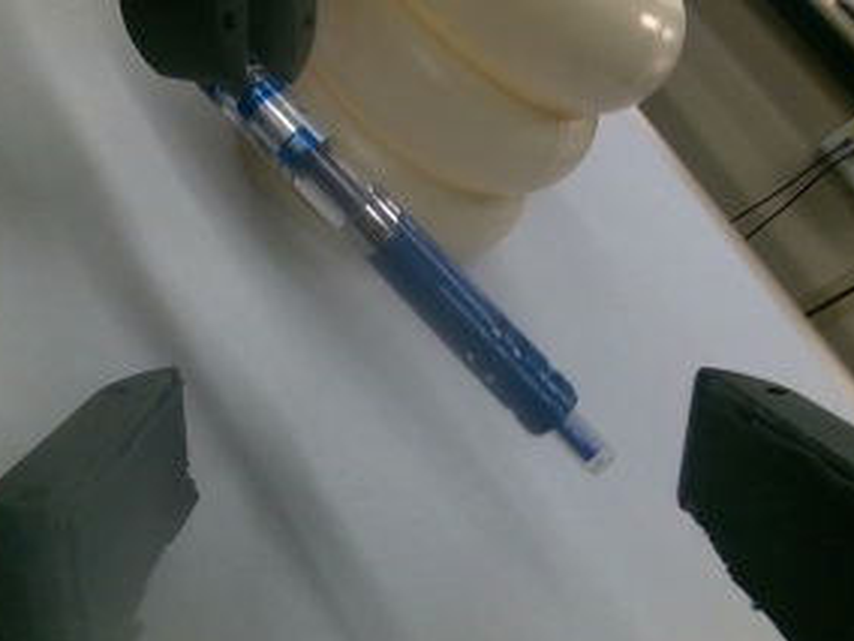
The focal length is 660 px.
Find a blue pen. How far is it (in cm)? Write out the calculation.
Pixel: (497, 353)
Opposite edges: (395, 285), (436, 245)
Size in the image = √((436 - 395)² + (285 - 245)²) = 57 px
Actual size ≈ 1.0 cm
Depth = focal length · actual size / size in the image = 660 · 1.0 / 57 = 11.6 cm
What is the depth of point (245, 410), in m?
0.153
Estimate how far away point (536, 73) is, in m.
0.157
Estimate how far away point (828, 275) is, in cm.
128.8
